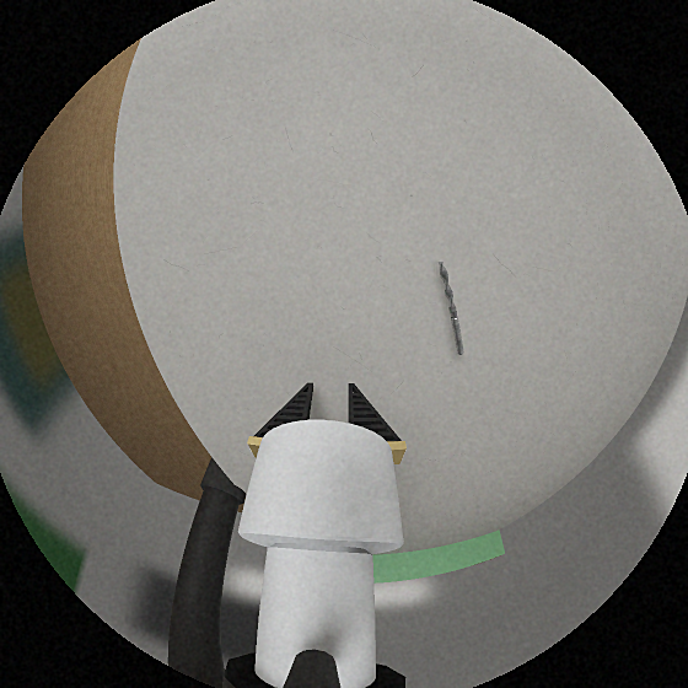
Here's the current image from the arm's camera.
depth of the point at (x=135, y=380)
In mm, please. 1477 millimeters.
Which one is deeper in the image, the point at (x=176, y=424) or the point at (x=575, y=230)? The point at (x=176, y=424).
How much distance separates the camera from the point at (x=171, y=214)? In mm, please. 109 millimeters.
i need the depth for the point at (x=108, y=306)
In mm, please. 1088 millimeters.
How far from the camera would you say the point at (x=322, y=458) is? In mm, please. 83 millimeters.
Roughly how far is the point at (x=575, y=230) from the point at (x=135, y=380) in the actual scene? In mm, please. 2564 millimeters.
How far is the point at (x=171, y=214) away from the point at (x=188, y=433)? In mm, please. 2446 millimeters.
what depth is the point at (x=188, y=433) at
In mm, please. 1813 millimeters.
